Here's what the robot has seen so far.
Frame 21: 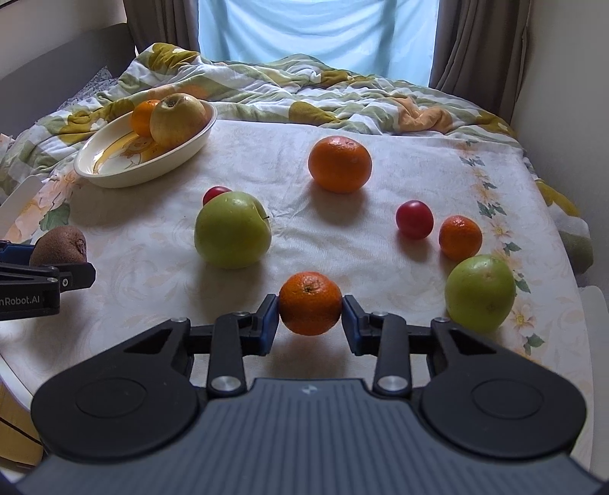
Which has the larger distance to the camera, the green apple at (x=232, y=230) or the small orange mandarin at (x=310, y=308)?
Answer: green apple
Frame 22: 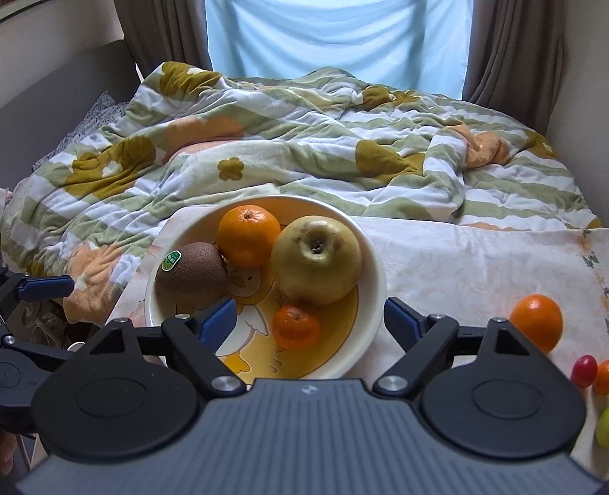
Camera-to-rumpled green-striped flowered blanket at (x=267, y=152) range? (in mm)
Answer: 650
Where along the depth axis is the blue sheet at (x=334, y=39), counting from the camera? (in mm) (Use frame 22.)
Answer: 1110
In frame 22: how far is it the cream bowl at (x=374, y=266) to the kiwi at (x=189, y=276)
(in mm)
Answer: 143
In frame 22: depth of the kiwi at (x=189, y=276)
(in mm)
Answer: 203
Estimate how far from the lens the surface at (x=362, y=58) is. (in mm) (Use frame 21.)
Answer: 1259
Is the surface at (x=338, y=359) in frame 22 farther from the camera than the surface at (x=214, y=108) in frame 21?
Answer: no
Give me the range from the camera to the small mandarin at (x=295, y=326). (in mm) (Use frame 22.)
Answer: 188
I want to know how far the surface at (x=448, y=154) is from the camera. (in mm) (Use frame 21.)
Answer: 322
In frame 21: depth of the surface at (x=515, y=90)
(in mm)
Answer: 912
